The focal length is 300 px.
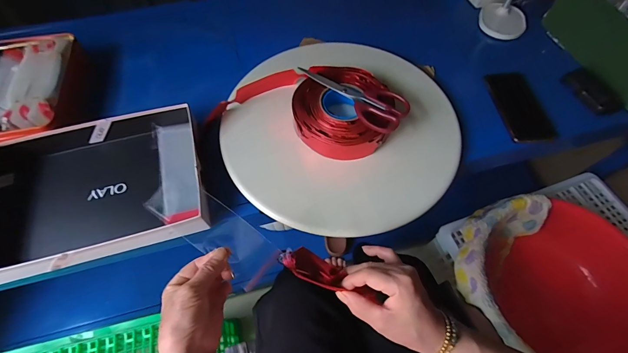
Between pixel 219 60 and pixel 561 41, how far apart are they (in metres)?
0.807

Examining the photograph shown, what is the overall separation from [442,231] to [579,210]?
25.8 cm

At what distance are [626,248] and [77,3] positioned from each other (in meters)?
1.673

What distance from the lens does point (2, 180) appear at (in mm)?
479

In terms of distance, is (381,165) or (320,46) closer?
(381,165)

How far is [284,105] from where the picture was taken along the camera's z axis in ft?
1.739

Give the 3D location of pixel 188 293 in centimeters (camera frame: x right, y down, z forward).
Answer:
(-12.4, 11.5, 29.9)

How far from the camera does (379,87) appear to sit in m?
0.523

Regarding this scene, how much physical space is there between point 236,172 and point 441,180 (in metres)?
0.328

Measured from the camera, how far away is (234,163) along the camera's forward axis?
49.3 centimetres

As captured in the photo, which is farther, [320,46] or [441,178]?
[320,46]

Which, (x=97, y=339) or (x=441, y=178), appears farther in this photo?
(x=97, y=339)

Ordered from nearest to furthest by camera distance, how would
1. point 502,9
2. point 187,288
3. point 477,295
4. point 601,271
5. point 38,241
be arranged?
point 187,288, point 38,241, point 477,295, point 601,271, point 502,9

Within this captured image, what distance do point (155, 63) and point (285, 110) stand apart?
0.351 meters

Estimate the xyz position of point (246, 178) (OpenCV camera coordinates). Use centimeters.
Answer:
(-10.8, 0.2, 48.5)

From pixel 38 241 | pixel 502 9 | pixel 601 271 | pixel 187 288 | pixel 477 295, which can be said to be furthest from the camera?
pixel 502 9

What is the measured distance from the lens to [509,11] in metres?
0.725

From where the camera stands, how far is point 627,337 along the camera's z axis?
20.54 inches

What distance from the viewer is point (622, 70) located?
0.597m

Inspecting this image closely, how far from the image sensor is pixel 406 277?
305 mm

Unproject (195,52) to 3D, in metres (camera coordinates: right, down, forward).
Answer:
(-0.293, -0.305, 0.746)

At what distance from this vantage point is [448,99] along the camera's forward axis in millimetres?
565

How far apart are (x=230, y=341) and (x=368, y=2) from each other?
1.207m
